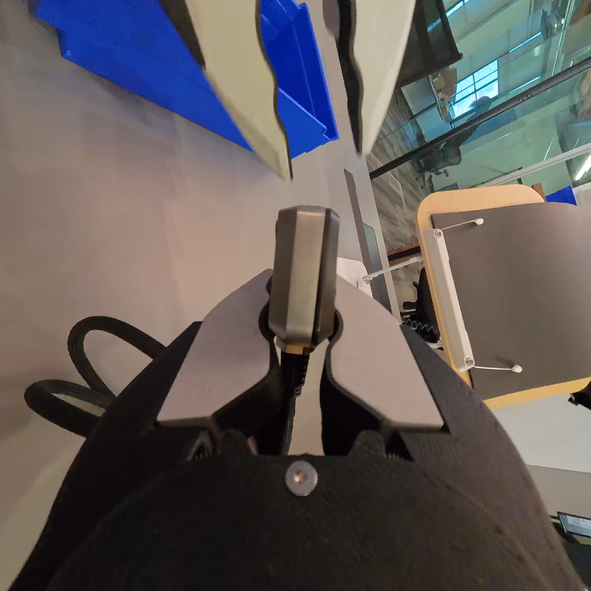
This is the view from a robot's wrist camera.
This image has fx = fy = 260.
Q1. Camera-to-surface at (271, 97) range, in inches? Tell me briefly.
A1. About 4.2 inches from the camera.

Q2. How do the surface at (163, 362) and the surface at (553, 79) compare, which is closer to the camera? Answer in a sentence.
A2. The surface at (163, 362) is the nearer one.

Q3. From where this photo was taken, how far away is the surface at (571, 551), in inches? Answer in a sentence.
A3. I'd estimate 73.3 inches.

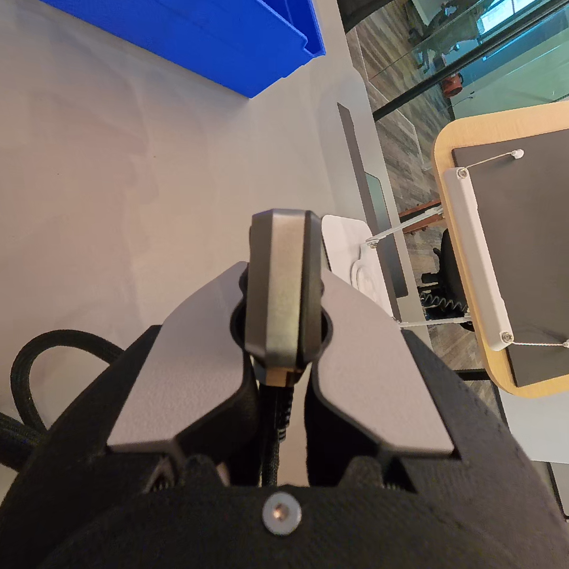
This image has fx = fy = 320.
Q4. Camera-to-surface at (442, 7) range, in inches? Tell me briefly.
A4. About 187.5 inches from the camera.

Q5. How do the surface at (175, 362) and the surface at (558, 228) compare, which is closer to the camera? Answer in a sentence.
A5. The surface at (175, 362) is the nearer one.

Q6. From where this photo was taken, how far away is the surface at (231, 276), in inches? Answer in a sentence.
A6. I'd estimate 4.5 inches.

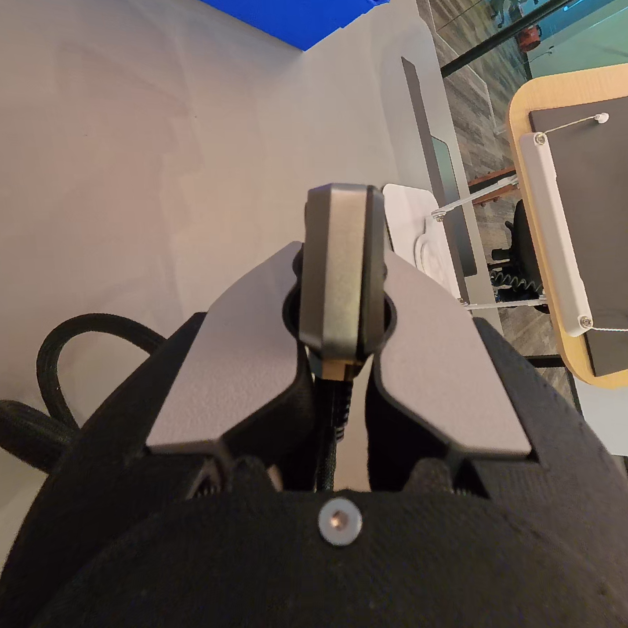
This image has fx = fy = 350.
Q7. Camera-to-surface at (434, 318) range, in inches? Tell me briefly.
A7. About 3.5 inches from the camera.

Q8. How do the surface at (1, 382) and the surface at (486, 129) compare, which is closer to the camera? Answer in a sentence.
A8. The surface at (1, 382) is the nearer one.

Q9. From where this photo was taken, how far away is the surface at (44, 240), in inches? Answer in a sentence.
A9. I'd estimate 7.6 inches.

